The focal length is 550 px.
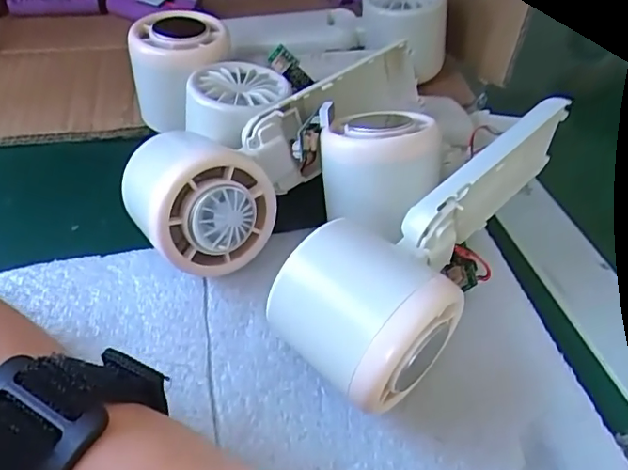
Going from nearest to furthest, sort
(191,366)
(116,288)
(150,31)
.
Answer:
(191,366) < (116,288) < (150,31)

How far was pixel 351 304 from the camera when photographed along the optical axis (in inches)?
7.83

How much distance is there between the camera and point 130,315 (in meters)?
0.236

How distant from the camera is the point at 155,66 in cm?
29.5

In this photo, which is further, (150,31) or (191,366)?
(150,31)

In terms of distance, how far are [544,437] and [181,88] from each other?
0.244m

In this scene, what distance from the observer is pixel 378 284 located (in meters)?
0.204

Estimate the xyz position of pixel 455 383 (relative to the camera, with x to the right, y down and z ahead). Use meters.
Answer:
(0.057, 0.060, 0.224)

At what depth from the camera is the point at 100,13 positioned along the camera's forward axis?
0.436 meters

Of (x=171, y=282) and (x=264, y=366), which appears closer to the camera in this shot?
(x=264, y=366)

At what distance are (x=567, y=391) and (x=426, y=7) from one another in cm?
24.6

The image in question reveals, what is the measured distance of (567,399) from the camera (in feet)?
0.728

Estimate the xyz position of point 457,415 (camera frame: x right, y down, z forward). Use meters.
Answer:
(0.056, 0.071, 0.217)

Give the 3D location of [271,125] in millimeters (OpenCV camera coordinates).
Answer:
(-20, -51, 257)

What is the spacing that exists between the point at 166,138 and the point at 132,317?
0.272 feet

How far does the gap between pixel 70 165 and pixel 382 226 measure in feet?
0.727

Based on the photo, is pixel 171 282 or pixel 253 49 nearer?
pixel 171 282

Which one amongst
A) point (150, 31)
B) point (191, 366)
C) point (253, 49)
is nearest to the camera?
point (191, 366)

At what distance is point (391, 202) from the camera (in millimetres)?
226

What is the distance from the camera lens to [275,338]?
0.233 metres

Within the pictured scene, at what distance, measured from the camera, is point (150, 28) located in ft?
0.997

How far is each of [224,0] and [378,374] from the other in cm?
40.3

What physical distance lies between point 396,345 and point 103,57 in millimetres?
323
